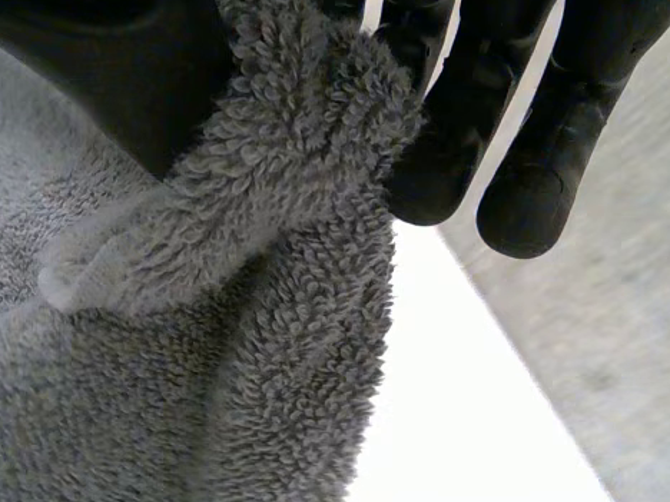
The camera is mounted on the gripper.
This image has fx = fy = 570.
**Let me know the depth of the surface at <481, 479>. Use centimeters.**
56.5 centimeters

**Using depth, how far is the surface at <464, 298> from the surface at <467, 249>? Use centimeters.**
7.2 centimeters

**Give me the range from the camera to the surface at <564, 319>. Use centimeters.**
66.3 centimeters

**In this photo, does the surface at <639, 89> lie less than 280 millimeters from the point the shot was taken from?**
No

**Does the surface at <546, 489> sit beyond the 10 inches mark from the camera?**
Yes

